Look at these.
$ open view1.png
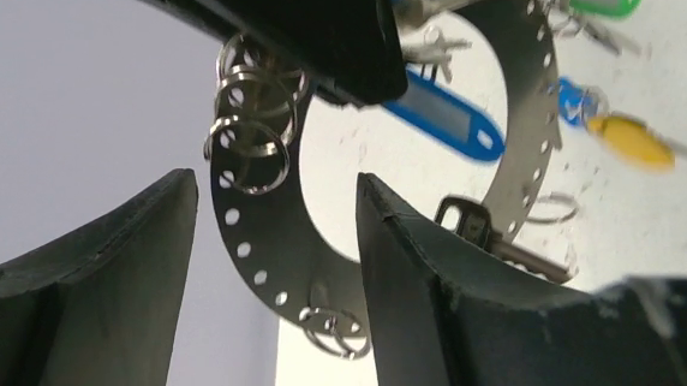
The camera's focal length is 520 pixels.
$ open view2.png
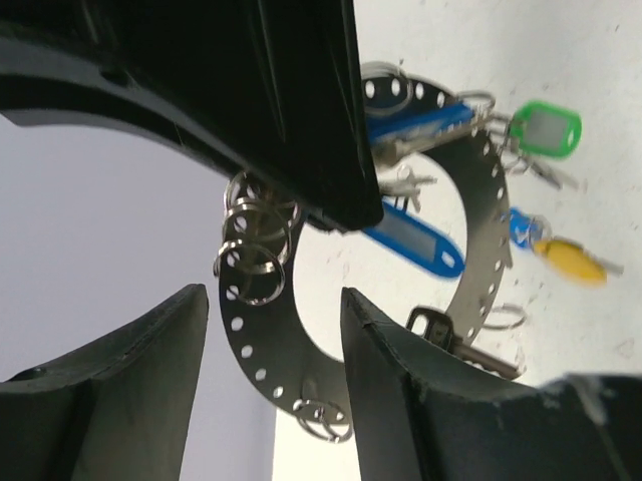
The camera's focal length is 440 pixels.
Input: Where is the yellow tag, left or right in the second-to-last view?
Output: Right.
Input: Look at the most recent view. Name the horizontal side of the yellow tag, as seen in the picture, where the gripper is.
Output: Left.
